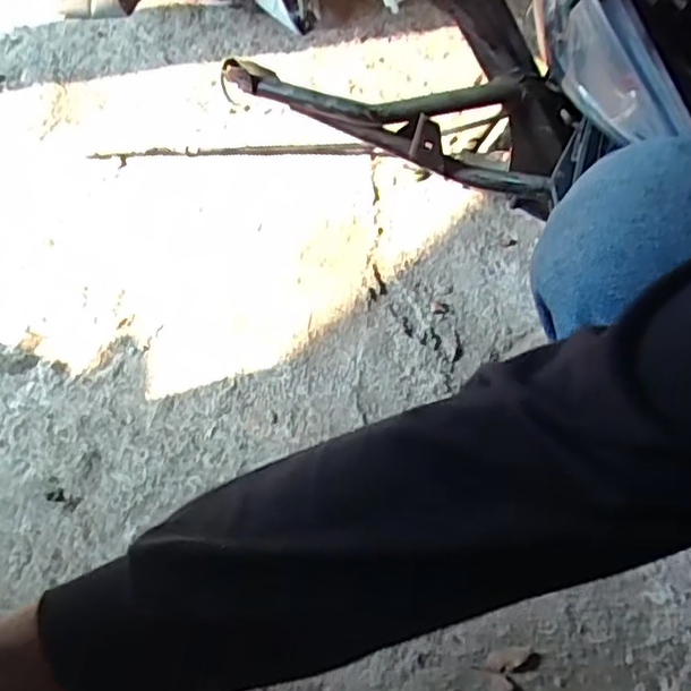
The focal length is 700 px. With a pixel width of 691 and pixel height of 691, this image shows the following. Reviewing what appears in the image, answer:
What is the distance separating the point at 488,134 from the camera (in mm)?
779

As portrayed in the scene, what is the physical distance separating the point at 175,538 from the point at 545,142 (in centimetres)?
49.3

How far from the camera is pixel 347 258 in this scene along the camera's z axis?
0.72m

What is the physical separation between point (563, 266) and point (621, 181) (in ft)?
0.14

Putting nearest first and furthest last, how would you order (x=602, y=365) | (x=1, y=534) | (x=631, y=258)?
(x=602, y=365) → (x=631, y=258) → (x=1, y=534)

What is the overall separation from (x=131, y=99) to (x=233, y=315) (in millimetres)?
358

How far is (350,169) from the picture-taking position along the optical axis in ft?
2.59

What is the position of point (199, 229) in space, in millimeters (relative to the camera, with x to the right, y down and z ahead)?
(-161, -129, 780)

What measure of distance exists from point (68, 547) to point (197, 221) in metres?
0.37

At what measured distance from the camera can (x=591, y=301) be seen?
312mm

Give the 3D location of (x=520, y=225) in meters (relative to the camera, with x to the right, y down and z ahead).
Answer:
(0.183, -0.125, 0.736)

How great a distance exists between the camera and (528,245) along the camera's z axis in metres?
0.72

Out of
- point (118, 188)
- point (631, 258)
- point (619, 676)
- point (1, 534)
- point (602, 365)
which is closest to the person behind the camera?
point (602, 365)

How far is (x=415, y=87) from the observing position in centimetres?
87.1

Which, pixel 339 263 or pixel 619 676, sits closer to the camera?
pixel 619 676

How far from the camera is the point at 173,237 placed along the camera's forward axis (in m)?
0.78

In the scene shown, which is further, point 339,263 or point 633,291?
point 339,263

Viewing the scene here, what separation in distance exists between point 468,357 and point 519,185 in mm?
160

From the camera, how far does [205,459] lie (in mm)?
615

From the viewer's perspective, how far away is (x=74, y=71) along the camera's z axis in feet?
3.04

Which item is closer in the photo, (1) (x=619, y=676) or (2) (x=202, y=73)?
(1) (x=619, y=676)

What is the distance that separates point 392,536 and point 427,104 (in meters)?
0.42

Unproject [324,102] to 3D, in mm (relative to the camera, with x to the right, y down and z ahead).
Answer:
(-18, -207, 598)
